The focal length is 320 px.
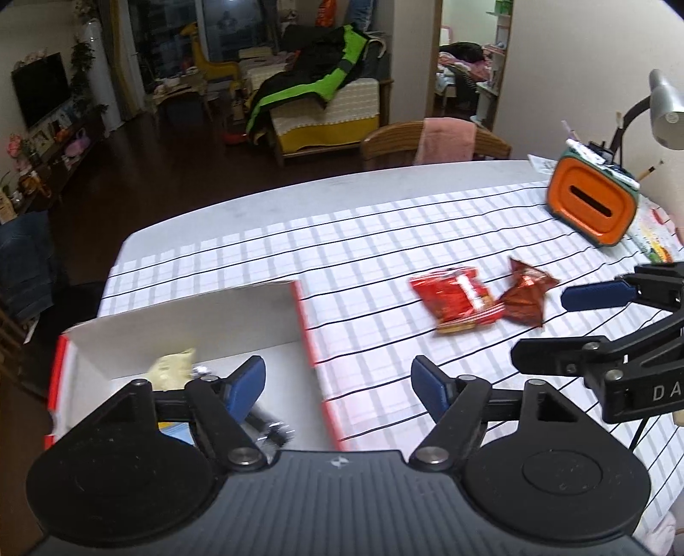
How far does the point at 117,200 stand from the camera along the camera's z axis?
6.188 feet

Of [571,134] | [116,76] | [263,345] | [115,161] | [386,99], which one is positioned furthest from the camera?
[116,76]

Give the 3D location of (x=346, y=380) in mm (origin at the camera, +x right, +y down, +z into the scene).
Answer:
(9, 103, 342)

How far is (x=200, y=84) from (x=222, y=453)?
11.187 feet

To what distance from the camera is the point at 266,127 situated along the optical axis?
5.737 ft

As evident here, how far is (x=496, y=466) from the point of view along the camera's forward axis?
5.2 cm

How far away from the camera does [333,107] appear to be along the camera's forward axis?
166.6 centimetres

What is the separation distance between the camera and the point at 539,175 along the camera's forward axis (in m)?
0.642

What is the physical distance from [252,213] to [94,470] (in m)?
0.533

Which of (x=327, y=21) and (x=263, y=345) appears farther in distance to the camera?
(x=327, y=21)

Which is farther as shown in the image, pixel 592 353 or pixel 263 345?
pixel 263 345

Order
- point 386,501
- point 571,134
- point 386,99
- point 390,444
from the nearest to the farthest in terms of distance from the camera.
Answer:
point 386,501
point 390,444
point 571,134
point 386,99

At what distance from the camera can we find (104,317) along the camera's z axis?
0.865 ft

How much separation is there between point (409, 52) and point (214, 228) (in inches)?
76.32

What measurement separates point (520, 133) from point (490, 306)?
3.378 ft

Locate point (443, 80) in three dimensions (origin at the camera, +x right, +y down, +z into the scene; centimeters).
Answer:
(109.5, -215.6, 272.7)

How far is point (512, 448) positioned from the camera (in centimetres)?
5.6

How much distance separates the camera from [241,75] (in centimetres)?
316.0

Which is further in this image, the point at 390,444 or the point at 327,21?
the point at 327,21

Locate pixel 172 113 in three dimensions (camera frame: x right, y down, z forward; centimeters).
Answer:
(-184.0, -191.9, 282.3)

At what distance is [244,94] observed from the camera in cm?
300.1

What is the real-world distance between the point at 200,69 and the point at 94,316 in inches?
135.66

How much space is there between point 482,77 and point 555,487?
3.615 meters
